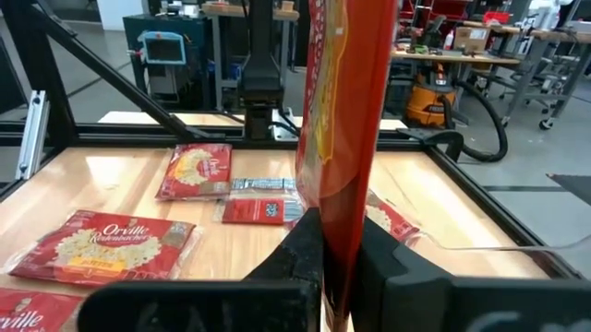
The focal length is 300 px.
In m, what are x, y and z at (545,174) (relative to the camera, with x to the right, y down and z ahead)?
(1.962, 0.055, 2.332)

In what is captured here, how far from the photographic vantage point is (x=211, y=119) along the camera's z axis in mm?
687

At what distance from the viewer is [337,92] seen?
0.273ft

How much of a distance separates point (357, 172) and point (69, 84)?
4.01 meters

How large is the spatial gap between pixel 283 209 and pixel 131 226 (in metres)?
0.20

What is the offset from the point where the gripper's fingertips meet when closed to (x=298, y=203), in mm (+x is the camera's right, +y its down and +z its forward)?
(-7, 33, 327)

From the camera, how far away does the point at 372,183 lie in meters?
0.52

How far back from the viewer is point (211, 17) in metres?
2.30

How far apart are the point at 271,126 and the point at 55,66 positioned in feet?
1.23

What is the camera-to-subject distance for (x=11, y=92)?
2556 millimetres

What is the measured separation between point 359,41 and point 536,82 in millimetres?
4154

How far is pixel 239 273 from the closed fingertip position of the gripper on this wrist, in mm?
261

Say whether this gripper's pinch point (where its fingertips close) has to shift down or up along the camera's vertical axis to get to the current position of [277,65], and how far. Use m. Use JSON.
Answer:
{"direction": "up", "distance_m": 0.200}

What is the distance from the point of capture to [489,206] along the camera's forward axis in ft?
1.54

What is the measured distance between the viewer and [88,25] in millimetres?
4470

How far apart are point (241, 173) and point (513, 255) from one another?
16.43 inches

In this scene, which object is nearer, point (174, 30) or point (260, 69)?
point (260, 69)

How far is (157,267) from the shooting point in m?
0.32

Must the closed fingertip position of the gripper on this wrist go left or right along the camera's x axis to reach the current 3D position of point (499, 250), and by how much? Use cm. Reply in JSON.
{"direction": "right", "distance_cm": 26.4}

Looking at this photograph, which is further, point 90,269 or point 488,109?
point 488,109

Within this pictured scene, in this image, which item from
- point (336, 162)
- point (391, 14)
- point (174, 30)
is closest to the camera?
point (391, 14)

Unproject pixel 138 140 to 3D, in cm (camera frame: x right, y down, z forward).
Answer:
(-29.7, -5.1, 56.0)

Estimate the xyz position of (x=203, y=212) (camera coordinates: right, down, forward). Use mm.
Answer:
(-131, 63, 421)

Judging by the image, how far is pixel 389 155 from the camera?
61.8 centimetres

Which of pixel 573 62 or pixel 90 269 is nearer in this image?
pixel 90 269

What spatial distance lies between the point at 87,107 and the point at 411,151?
3.03 m

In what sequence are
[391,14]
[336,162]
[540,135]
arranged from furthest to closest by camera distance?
1. [540,135]
2. [336,162]
3. [391,14]
